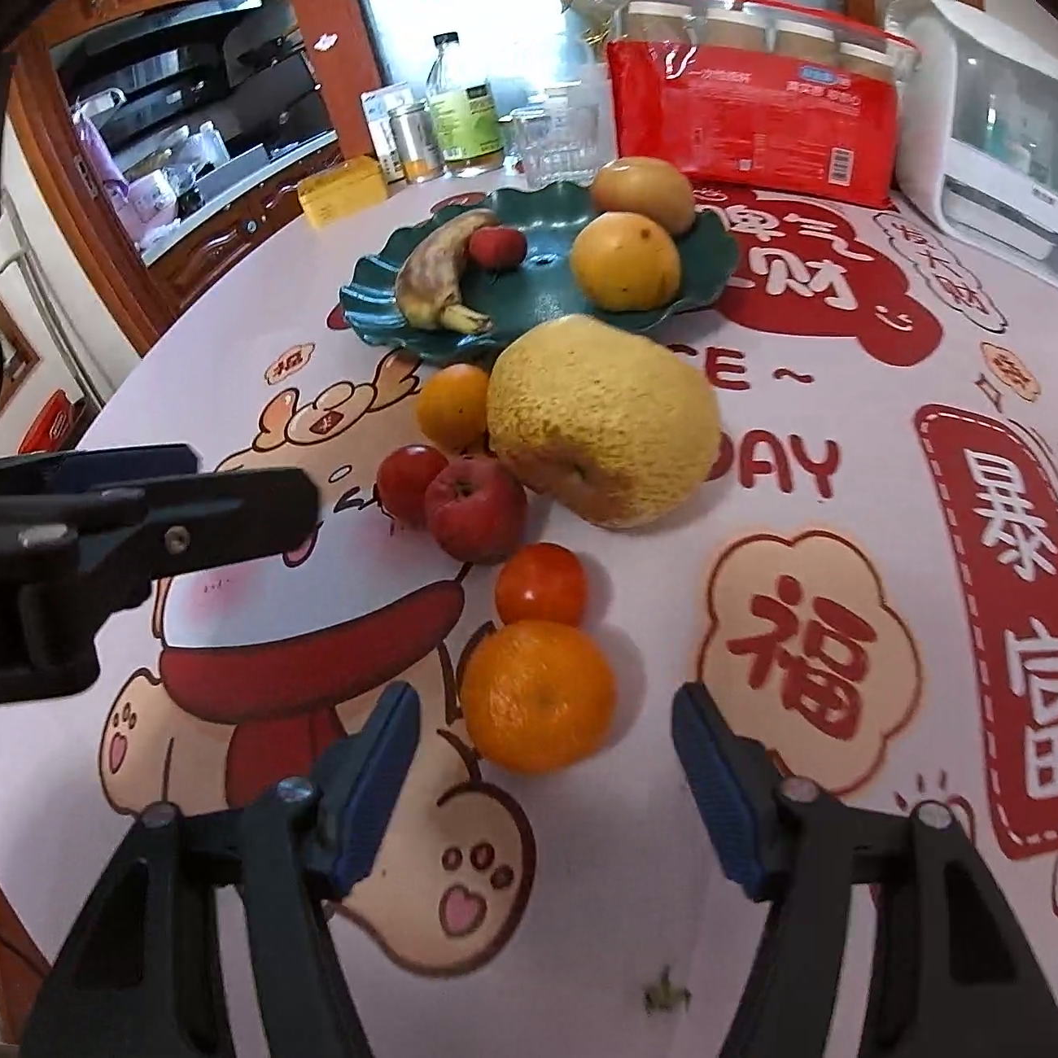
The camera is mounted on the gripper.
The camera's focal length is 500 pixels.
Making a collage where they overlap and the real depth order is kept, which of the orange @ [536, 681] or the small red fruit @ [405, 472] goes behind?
the small red fruit

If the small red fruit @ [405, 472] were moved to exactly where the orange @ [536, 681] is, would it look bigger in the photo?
yes

